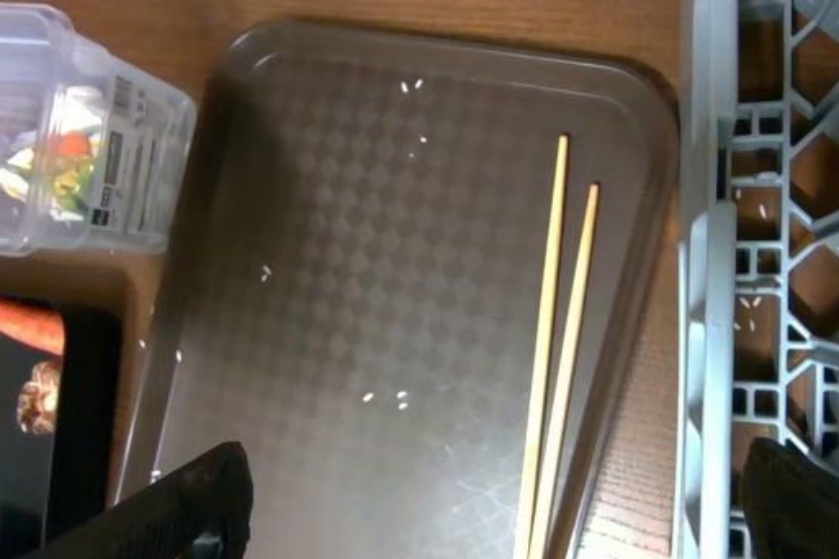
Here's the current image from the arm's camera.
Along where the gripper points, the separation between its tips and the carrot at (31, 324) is 25 cm.
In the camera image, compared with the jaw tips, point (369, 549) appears lower.
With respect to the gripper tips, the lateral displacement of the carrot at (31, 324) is 33 cm left.
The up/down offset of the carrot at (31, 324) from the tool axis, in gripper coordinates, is 10 cm down.
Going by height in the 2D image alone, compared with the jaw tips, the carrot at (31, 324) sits higher.
